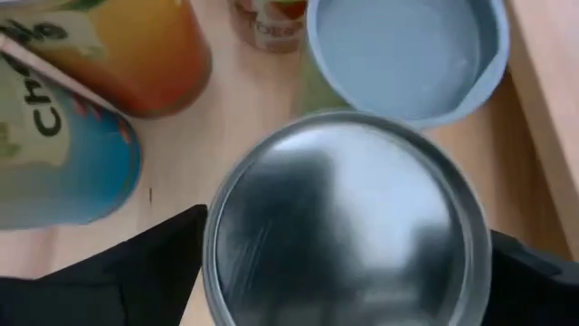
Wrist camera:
Question: How far is the can at (125, 44) from me, looking through this camera? Measure in inches. No need to be exact.
Answer: 4 inches

Question: For the can at (125, 44), give the up-or-down offset from the gripper's boresight in the wrist image.
A: up: 2 inches
B: down: 2 inches
Answer: A

Question: How should I move, left or right, to get my gripper in line with the can at (125, 44)?
A: right
B: left
Answer: B

